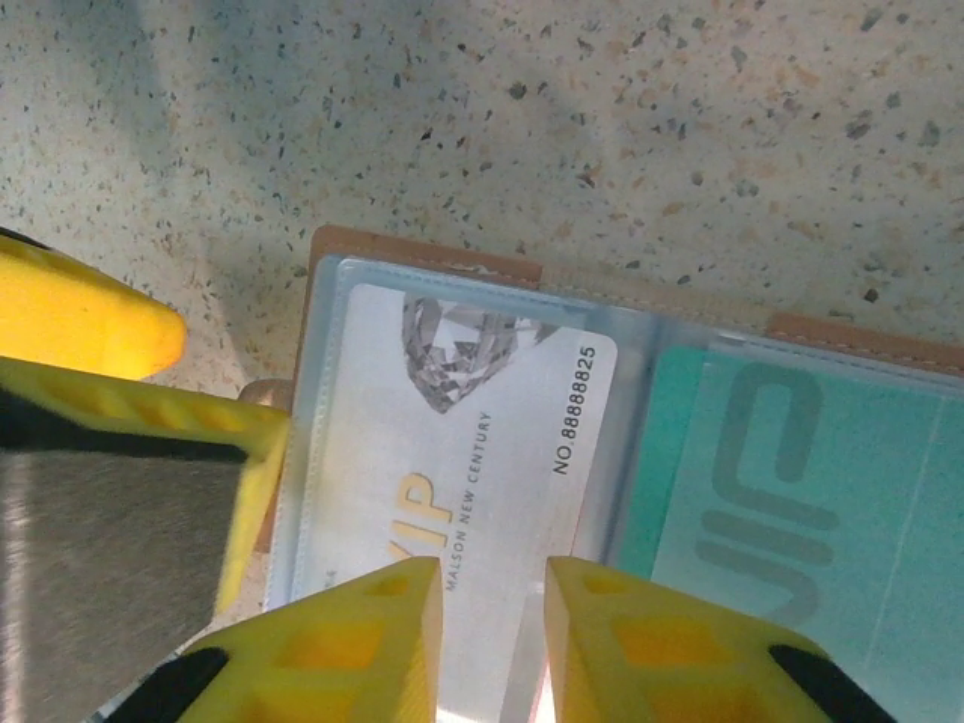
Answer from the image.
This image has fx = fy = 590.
**Question:** Answer with one object name: which is farther from the gripper's fingertips, the teal card seen at (784, 497) or the white card seen at (452, 452)?
**Answer:** the teal card

**Question:** Moving left or right — which one takes the gripper toward the card holder seen at (633, 324)?
**Answer:** right

**Question:** Which vertical direction in the image should the gripper move in to avoid contact with the card holder seen at (633, 324)?
**Answer:** down

